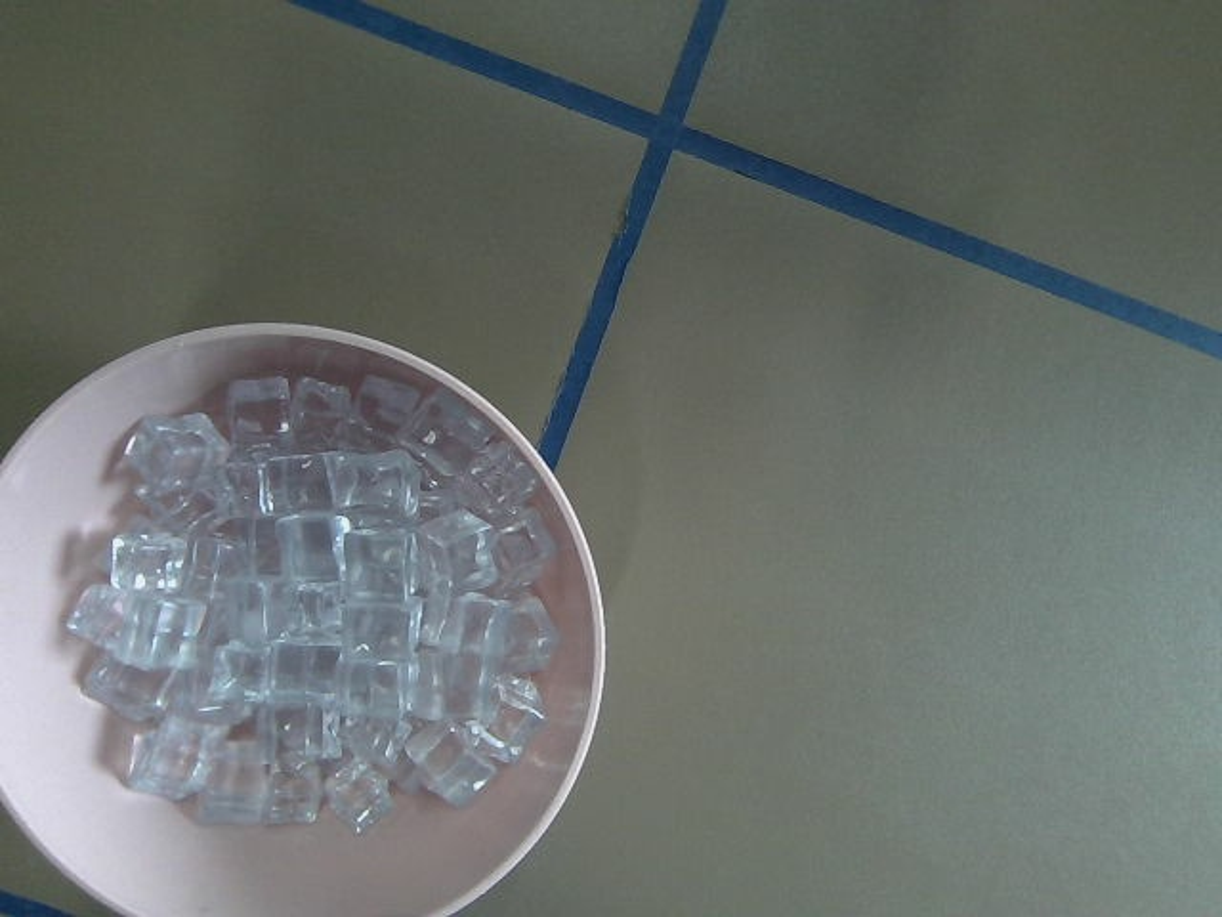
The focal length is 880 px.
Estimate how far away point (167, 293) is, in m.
0.360
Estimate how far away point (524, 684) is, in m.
0.329
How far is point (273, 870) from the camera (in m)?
0.319
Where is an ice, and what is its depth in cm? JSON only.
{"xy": [455, 772], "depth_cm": 32.7}
